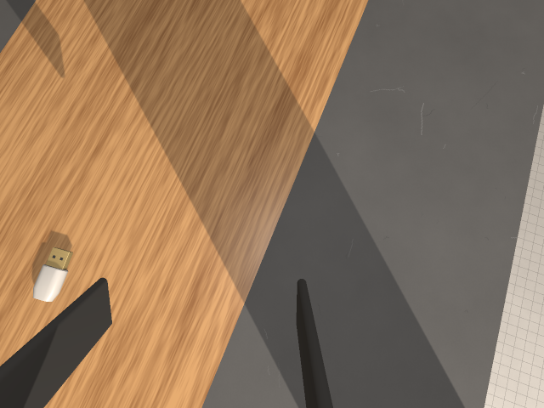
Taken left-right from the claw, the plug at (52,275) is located 11.4 centimeters left.
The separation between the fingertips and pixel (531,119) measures 27.3 centimeters.
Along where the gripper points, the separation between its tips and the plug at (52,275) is 8.1 centimeters.
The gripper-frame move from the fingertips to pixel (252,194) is 1.2 centimeters right, 1.9 centimeters up and 11.6 centimeters forward.
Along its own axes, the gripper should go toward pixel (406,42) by 13.3 centimeters right and 13.0 centimeters up.
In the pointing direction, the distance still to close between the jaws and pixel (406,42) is 17.2 centimeters.
